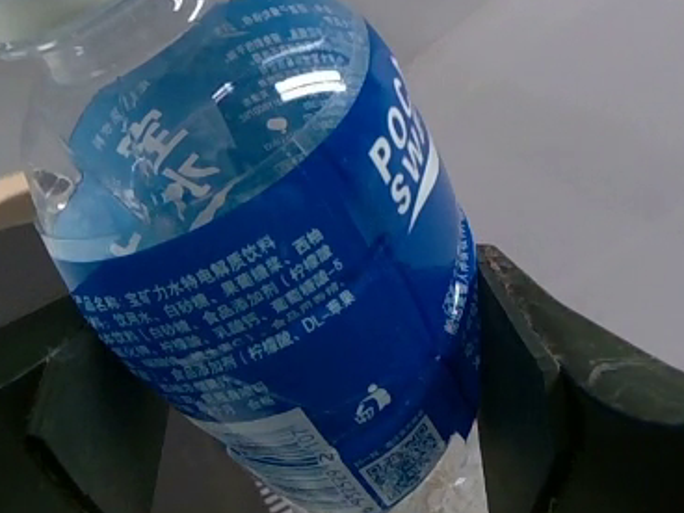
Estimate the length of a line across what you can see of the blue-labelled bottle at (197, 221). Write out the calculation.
True span: about 5.2 cm
Edge pixels: (68, 285), (417, 114)
Span in pixels = sqrt((417 - 68)^2 + (285 - 114)^2) = 389 px
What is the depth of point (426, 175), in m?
0.10
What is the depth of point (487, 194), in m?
0.65
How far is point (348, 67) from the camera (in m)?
0.10
